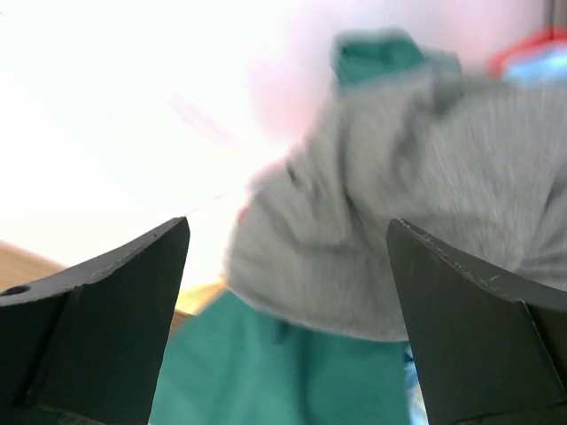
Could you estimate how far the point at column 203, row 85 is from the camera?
44.9 cm.
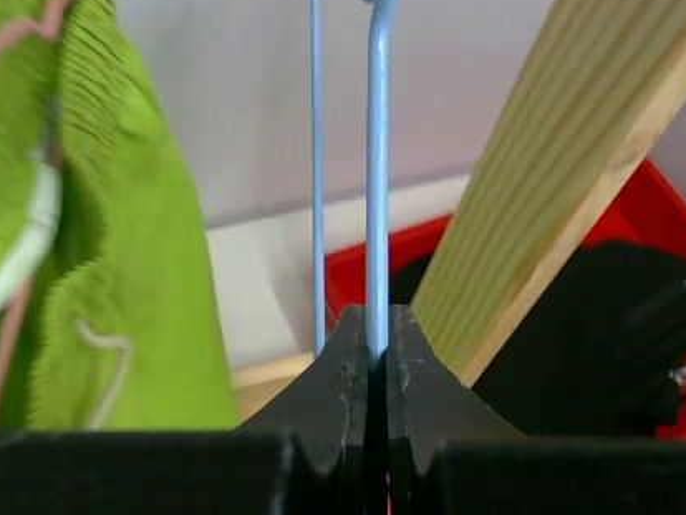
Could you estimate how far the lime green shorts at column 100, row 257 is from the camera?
24.0 cm.
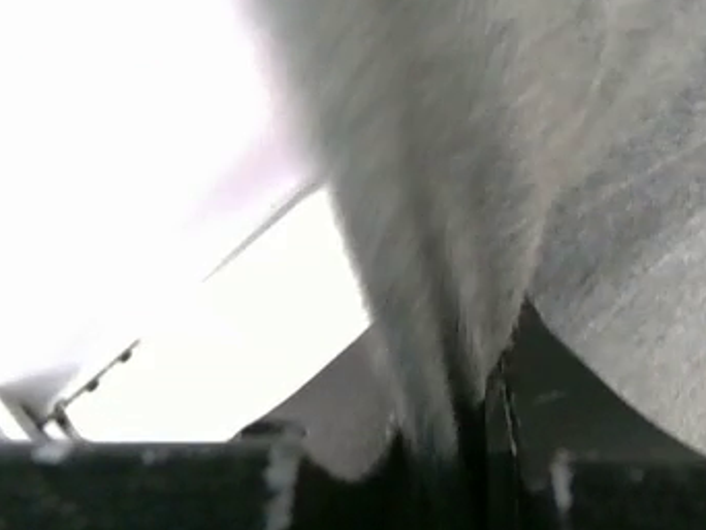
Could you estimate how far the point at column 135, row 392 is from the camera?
58.8 cm.
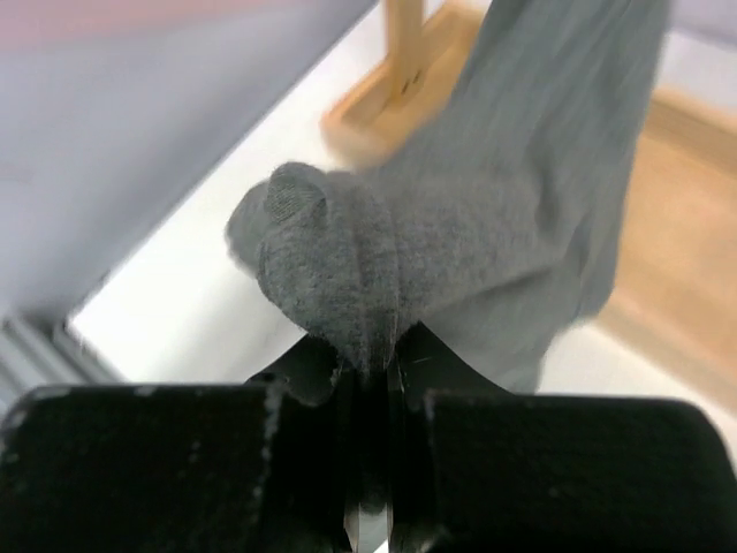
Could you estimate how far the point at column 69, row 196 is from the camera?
46.7 cm.
